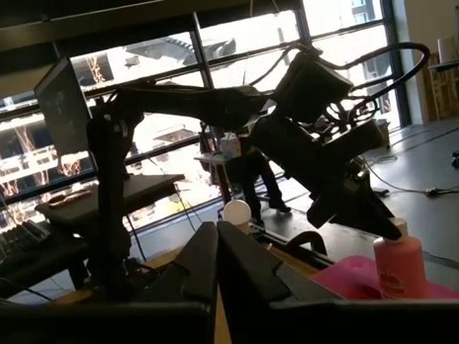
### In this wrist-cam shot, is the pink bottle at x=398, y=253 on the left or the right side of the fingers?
Right for the pink bottle at x=398, y=253.

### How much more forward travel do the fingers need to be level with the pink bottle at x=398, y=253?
8.5 in.

